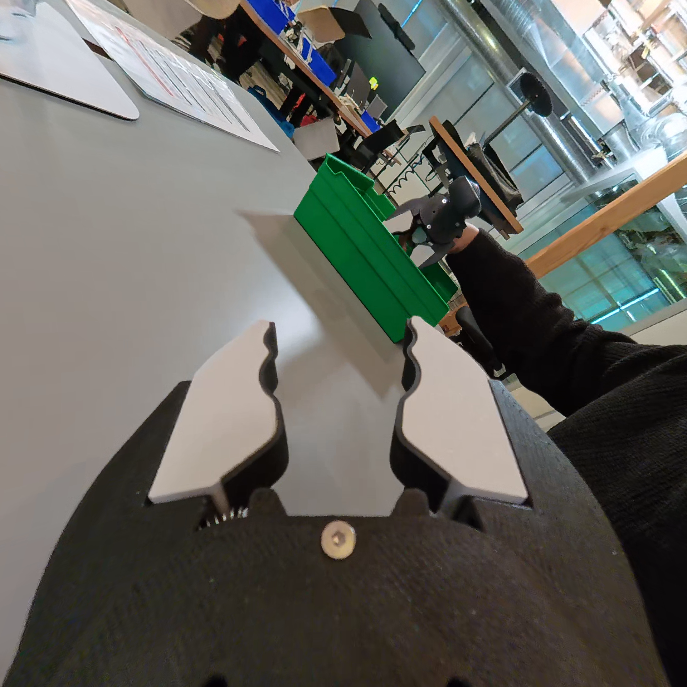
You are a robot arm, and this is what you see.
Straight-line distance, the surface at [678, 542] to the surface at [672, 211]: 4.53 m.
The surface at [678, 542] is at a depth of 0.22 m.
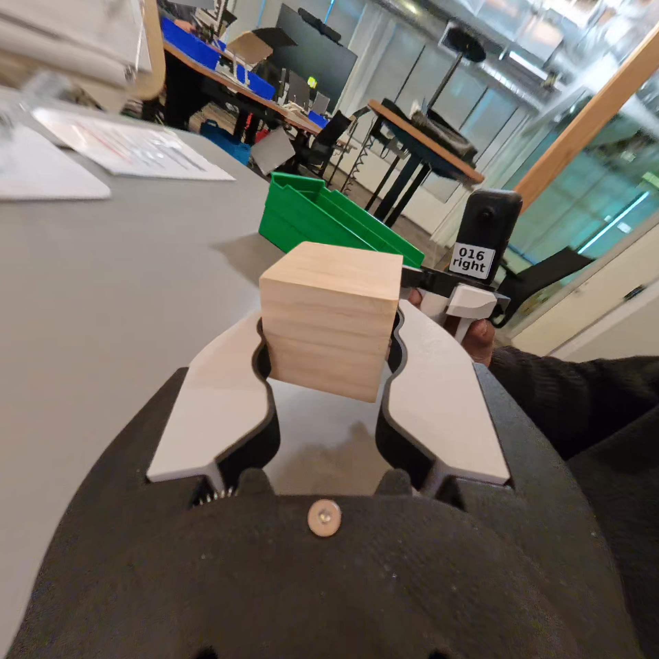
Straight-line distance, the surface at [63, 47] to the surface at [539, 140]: 6.58 m.
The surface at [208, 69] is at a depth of 1.81 m.
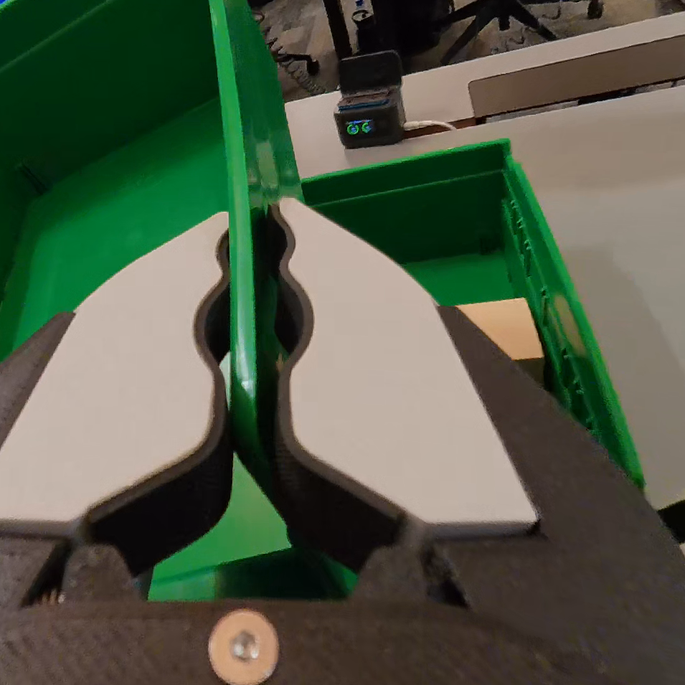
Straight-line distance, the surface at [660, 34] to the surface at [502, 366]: 0.79 m.
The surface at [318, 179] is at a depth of 0.47 m.
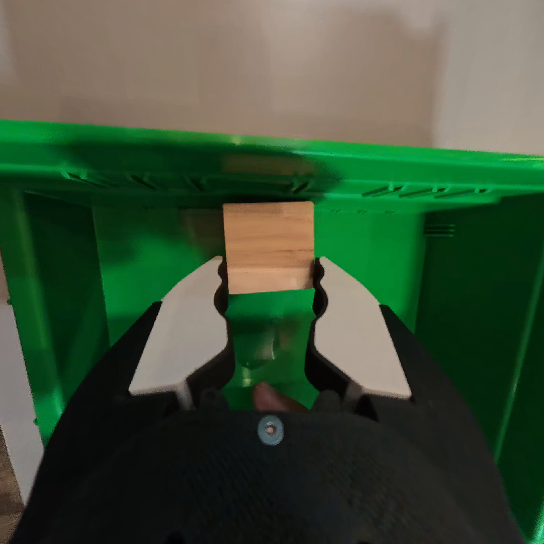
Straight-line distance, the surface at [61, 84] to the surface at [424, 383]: 0.25 m.
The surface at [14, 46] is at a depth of 0.14 m.
